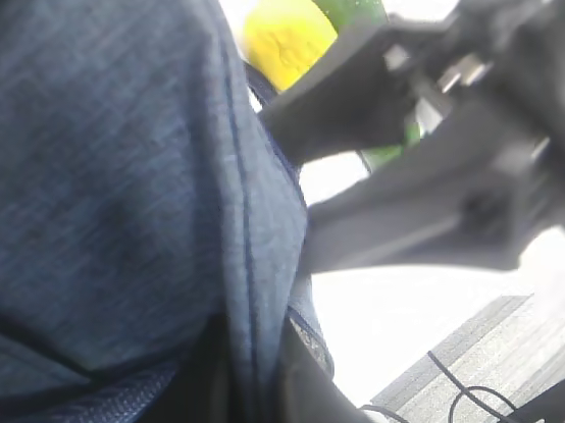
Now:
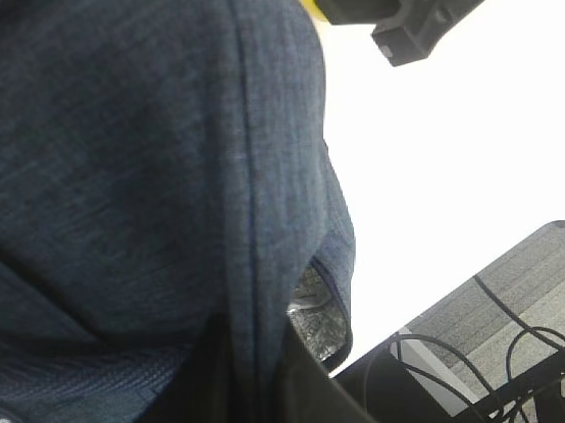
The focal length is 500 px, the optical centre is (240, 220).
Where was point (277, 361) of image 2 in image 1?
on the gripper
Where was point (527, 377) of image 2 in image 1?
out of view
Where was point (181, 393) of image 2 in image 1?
on the gripper
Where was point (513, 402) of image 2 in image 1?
out of view
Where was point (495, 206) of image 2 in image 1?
[448, 283]
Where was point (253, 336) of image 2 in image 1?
moved
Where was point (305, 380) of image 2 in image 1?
on the gripper
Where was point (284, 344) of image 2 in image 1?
on the gripper
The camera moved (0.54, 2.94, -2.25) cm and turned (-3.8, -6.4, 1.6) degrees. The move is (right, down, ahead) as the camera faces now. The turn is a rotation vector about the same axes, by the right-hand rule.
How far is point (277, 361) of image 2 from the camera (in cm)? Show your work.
Match in image 1: it moves with the camera, so can't triangulate
Depth ~ 9.8 cm
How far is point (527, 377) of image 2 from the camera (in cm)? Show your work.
Match in image 1: out of view, so can't triangulate
Depth ~ 57.3 cm
